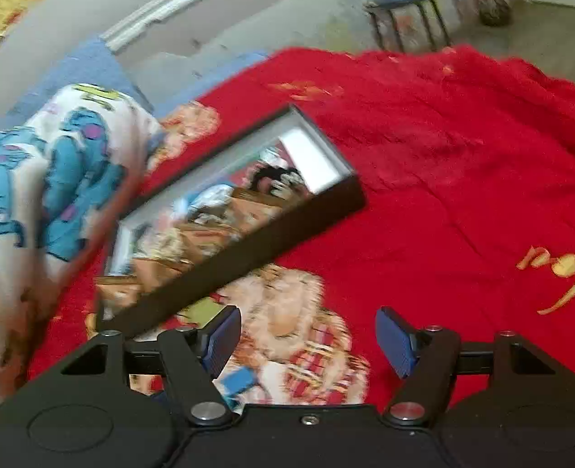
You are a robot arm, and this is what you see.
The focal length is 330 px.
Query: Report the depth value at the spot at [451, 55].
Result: 39.0 cm
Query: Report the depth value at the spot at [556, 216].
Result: 19.1 cm
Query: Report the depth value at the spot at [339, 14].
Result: 131.1 cm
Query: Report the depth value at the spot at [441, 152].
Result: 30.1 cm
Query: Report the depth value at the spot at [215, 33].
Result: 115.2 cm
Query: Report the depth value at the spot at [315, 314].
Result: 25.0 cm
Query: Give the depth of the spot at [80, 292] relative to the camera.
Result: 46.0 cm
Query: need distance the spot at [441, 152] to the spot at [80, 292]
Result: 53.3 cm
